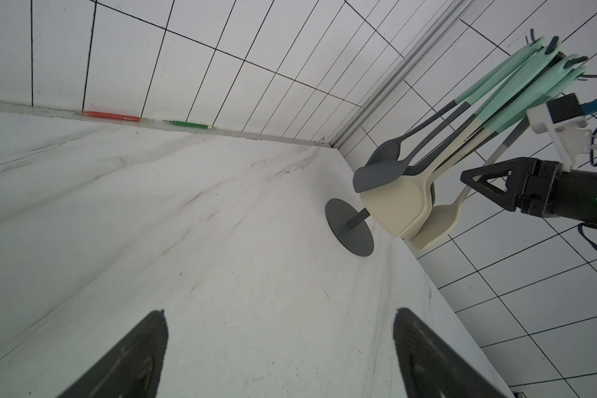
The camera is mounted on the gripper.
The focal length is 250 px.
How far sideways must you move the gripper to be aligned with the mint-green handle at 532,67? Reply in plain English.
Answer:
For the mint-green handle at 532,67: 13.1 inches right.
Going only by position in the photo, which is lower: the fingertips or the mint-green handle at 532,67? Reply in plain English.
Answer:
In the photo, the fingertips appear lower than the mint-green handle at 532,67.
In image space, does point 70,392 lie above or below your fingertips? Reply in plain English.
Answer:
Point 70,392 appears below the fingertips in the photo.
